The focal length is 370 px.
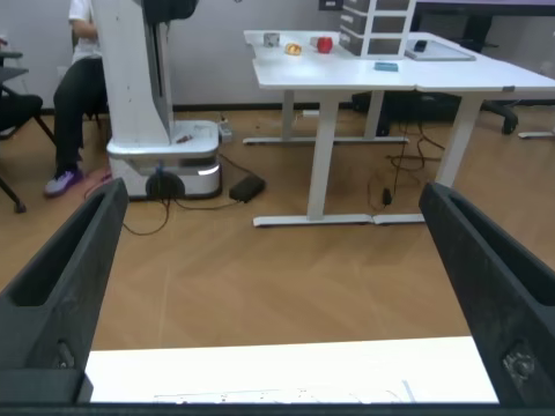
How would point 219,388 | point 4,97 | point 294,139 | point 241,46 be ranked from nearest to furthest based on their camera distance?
1. point 219,388
2. point 4,97
3. point 294,139
4. point 241,46

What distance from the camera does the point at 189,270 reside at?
5.061ft

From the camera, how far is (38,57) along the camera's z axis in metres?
2.684

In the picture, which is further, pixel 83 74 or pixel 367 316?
pixel 83 74

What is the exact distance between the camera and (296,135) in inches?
108.95

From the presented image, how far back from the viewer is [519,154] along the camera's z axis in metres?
2.693

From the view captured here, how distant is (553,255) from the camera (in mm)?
1794

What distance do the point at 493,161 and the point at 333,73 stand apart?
161.8cm

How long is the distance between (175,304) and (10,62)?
2552 mm

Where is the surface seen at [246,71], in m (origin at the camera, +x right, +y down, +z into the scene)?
(-0.256, -1.126, 3.055)

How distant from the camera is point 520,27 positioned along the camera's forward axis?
3154 millimetres

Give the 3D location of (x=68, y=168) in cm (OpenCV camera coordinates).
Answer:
(-115.8, -22.2, 197.3)

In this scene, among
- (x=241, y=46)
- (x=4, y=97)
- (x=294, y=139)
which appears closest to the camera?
(x=4, y=97)

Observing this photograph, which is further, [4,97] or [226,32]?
[226,32]

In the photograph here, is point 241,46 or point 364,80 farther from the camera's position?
point 241,46

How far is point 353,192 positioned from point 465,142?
0.627m

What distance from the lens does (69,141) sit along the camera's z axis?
1928mm

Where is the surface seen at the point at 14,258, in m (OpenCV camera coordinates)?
(-1.149, 0.220, 1.528)

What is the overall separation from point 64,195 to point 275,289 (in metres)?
1.308

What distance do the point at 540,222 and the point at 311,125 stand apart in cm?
160.1

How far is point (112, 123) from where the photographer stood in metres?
1.769

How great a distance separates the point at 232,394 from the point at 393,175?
2116 millimetres

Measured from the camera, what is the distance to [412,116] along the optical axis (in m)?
3.064
